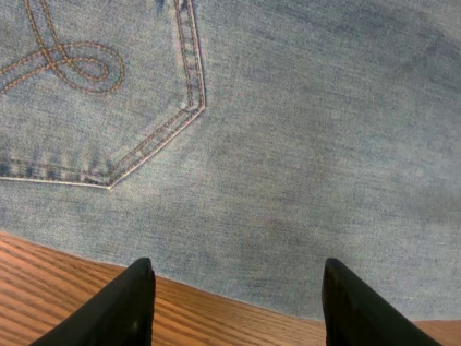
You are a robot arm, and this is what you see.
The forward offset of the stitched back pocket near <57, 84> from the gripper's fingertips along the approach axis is 108 mm.
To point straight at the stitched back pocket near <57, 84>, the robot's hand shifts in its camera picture up.
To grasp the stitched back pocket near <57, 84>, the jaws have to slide left.
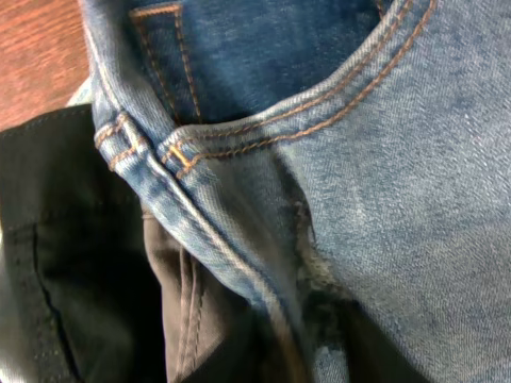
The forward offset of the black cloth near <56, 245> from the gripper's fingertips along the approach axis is 18 mm.
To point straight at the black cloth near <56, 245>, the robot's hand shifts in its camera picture up.
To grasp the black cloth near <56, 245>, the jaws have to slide left.
